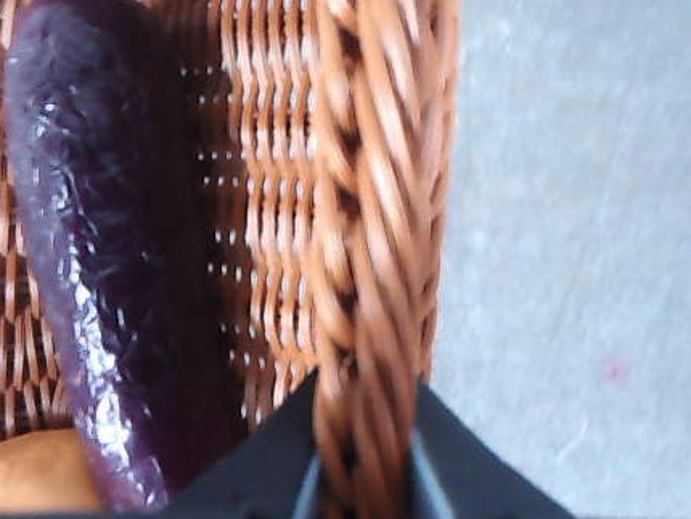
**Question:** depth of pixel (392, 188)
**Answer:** 9.4 cm

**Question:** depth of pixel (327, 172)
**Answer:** 9.9 cm

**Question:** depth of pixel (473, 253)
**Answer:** 35.5 cm

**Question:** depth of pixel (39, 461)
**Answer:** 20.8 cm

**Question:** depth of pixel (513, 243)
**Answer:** 34.7 cm

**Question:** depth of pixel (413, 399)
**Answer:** 9.7 cm

